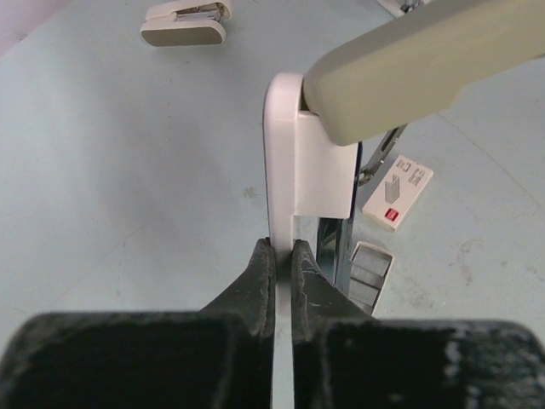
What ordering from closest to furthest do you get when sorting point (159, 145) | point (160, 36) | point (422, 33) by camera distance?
point (422, 33) < point (159, 145) < point (160, 36)

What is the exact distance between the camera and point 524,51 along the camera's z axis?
8.1 cm

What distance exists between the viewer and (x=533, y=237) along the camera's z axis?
0.25m

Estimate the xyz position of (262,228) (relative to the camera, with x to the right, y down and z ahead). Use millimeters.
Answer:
(-8, 21, 322)

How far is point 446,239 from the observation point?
0.27m

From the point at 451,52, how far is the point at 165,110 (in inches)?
14.35

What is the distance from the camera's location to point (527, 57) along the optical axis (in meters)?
0.08

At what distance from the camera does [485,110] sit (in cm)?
29.3

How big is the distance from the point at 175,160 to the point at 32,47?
0.33 metres

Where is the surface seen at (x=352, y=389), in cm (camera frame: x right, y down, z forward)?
(0.7, 1.6, 3.1)

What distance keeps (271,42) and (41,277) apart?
34.2 cm

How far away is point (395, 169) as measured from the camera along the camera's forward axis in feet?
0.93

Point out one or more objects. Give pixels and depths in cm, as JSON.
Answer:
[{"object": "staples", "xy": [370, 273], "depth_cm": 27.5}, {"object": "dark metal magazine", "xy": [337, 242], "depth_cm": 13.4}]

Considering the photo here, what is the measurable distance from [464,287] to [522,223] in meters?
0.06

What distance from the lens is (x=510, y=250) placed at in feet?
0.83

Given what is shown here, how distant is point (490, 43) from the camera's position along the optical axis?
81 mm

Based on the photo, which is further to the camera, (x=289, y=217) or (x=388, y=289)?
(x=388, y=289)
